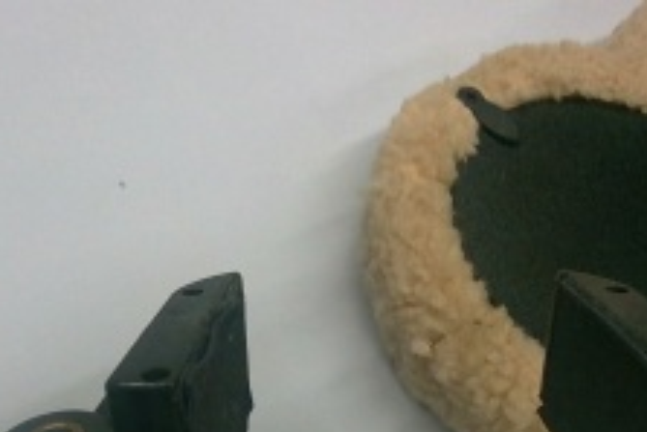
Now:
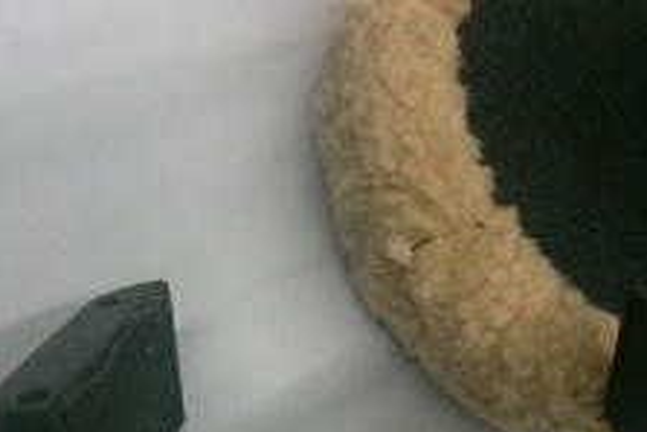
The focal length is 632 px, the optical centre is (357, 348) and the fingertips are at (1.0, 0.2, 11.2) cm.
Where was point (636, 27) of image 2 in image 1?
[599, 161]
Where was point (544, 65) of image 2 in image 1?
[522, 202]
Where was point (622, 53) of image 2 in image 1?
[588, 182]
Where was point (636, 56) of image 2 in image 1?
[601, 182]
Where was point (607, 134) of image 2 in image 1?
[582, 243]
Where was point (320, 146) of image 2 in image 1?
[364, 284]
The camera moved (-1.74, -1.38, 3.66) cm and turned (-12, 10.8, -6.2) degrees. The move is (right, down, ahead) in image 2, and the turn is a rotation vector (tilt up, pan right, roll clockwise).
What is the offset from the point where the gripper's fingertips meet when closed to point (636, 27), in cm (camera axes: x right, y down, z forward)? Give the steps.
In image 1: (599, 161)
Lens distortion: small
With the camera's turn undone = (599, 161) rotated by (12, -10.8, 6.2) degrees = (510, 44)
Shift in x = 510 - 636 = -126 px
Pixels from centre = 510 - 357 = 153 px
Depth = (focal length × move right - pixels from centre × move ahead) / shift = (632 × (-1.74) - 153 × 3.66) / (-126) = (-1099.68 - 559.98) / (-126) = -1659.66 / (-126) = 13.2 cm
Right of the camera = (x - centre x) × depth / focal length = (636 - 357) × 13.2 / 632 = 5.8 cm
Down from the camera = (y - centre y) × depth / focal length = (27 - 348) × 13.2 / 632 = -6.7 cm
Offset = (right, down, depth) - fingertips = (5.8, -6.7, 13.2) - (1.0, 0.2, 11.2) = (4.8, -6.9, 2.0) cm
Between the fingers? no
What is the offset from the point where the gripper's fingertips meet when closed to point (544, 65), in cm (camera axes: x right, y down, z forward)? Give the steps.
In image 1: (522, 202)
Lens distortion: small
With the camera's turn undone = (522, 202) rotated by (12, -10.8, 6.2) degrees = (429, 75)
Shift in x = 429 - 544 = -115 px
Pixels from centre = 429 - 357 = 72 px
Depth = (focal length × move right - pixels from centre × move ahead) / shift = (632 × (-1.74) - 72 × 3.66) / (-115) = (-1099.68 - 263.52) / (-115) = -1363.2 / (-115) = 11.9 cm
Right of the camera = (x - centre x) × depth / focal length = (544 - 357) × 11.9 / 632 = 3.5 cm
Down from the camera = (y - centre y) × depth / focal length = (65 - 348) × 11.9 / 632 = -5.3 cm
Offset = (right, down, depth) - fingertips = (3.5, -5.3, 11.9) - (1.0, 0.2, 11.2) = (2.5, -5.5, 0.7) cm
Between the fingers? no
